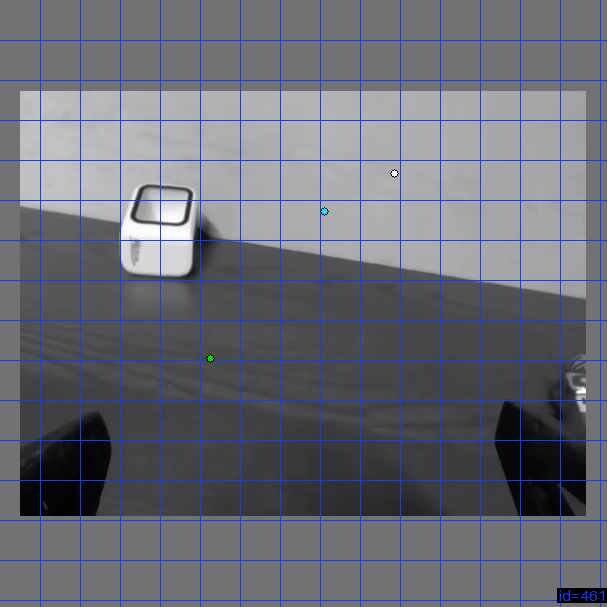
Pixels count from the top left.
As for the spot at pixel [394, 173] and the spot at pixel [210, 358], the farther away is the spot at pixel [394, 173].
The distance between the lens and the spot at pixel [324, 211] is 22.1 inches.
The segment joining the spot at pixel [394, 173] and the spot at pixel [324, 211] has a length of 4.3 inches.
